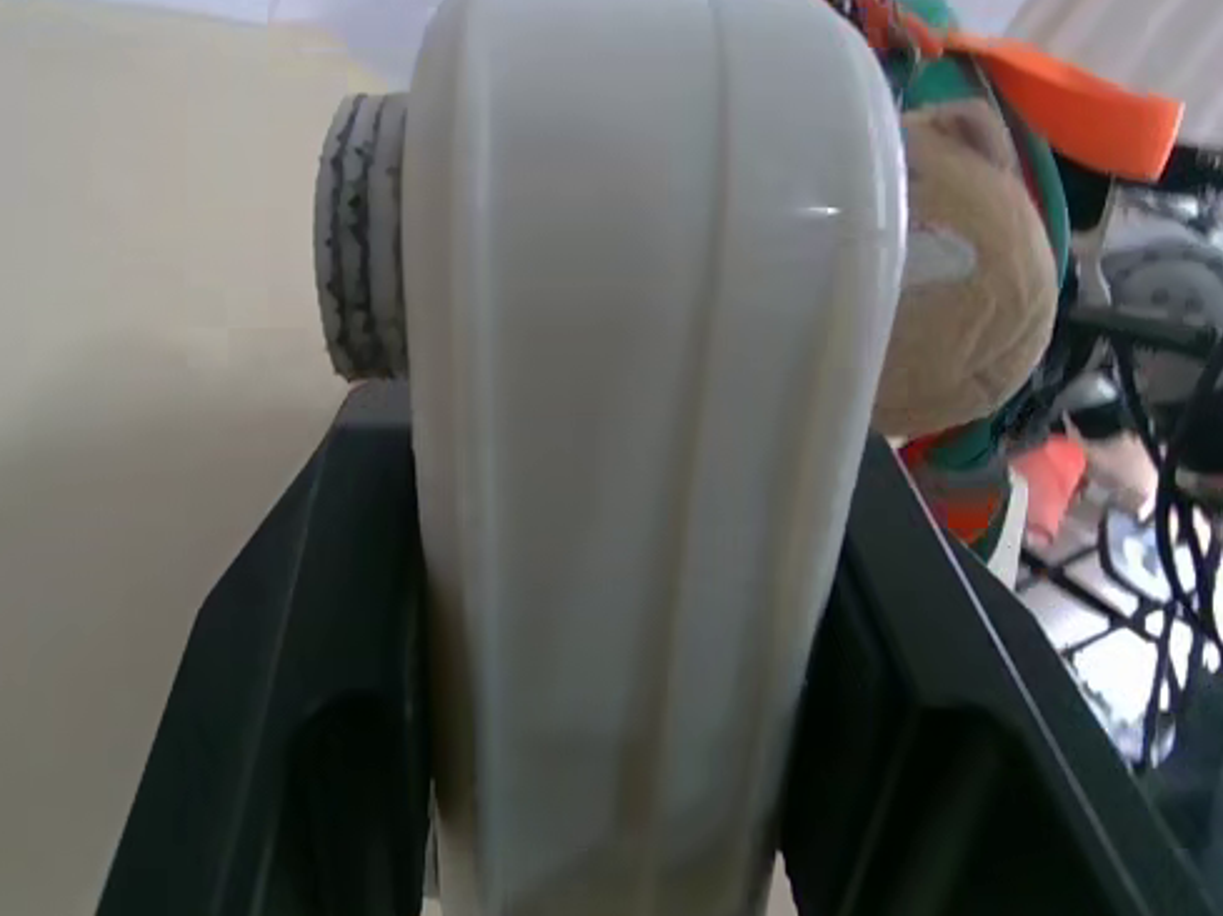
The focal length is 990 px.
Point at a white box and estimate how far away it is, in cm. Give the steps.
Position in the image: (634, 356)
Opposite edges: (413, 411), (869, 411)
Apparent size = 869 - 413 = 456 px
Actual size ≈ 2.7 cm
Distance = focal length * actual size / apparent size = 990 * 2.7 / 456 = 5.9 cm
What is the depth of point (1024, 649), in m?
0.058
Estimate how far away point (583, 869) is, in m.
0.067
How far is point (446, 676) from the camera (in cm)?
6.2
